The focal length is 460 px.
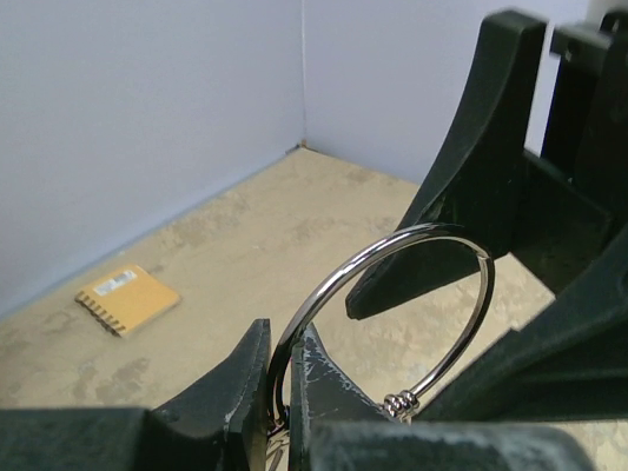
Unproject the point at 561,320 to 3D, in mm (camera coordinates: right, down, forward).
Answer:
(65, 22, 119)

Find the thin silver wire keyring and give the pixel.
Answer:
(363, 256)

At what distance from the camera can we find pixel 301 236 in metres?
0.654

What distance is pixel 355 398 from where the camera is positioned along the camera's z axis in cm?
8.3

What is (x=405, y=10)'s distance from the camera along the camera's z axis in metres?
0.694

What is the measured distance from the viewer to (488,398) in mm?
131

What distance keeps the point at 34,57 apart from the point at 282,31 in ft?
1.341

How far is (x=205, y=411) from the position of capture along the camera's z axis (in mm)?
75

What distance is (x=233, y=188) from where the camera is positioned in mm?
765

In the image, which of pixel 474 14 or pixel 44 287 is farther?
pixel 474 14

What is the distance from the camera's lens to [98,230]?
632 mm

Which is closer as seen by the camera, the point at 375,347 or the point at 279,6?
the point at 375,347

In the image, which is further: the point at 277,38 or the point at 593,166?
the point at 277,38

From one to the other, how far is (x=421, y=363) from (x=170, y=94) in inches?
19.39

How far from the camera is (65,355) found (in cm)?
48.2

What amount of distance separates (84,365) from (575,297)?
48.3 centimetres

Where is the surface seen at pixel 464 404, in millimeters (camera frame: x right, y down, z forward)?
(44, 49, 131)

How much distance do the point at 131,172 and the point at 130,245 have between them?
0.103 m
